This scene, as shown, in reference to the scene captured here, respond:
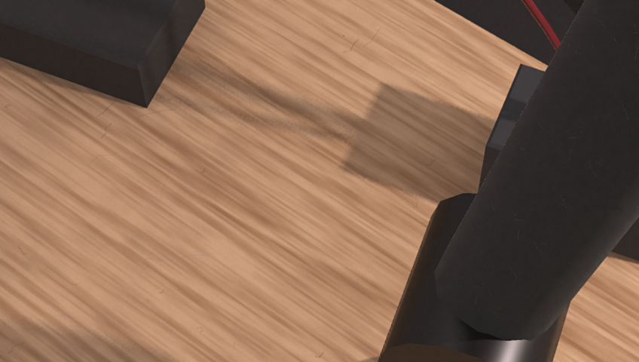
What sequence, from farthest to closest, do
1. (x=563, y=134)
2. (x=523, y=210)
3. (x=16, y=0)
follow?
(x=16, y=0)
(x=523, y=210)
(x=563, y=134)

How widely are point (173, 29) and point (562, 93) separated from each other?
50.5 cm

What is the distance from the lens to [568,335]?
85.7cm

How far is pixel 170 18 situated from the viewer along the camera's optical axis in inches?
36.66

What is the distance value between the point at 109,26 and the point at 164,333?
0.212m

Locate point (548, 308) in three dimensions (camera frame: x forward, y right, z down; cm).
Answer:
(59.8, 9.9, 5.5)

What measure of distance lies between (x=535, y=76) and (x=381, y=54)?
0.457 ft

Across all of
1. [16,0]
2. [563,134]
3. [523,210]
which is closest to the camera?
[563,134]

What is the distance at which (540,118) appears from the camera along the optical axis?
0.498m

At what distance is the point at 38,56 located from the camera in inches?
37.27

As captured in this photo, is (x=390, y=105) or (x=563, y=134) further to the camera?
(x=390, y=105)

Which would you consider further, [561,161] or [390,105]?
[390,105]

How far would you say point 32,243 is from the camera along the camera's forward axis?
0.894m

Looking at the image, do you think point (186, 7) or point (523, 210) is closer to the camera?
point (523, 210)

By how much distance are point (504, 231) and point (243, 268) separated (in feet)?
1.157

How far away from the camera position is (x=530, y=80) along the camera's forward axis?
866mm

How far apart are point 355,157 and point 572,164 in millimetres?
437

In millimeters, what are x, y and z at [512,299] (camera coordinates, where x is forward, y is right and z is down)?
(590, 82, 50)

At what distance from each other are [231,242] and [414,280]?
10.03 inches

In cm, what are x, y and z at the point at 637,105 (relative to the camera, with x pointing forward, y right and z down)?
(45.0, 10.3, -2.4)

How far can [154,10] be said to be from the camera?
931 millimetres

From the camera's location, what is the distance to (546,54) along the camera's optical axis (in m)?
1.964

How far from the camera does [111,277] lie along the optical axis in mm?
881
